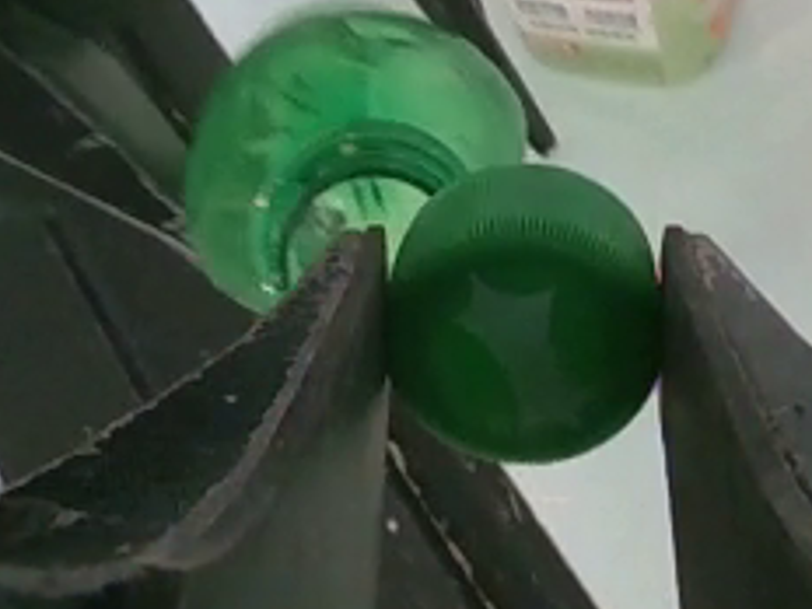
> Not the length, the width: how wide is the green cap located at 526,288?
2.3 cm
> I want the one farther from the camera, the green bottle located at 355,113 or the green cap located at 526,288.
The green bottle
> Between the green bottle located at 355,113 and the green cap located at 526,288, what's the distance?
8.3 cm
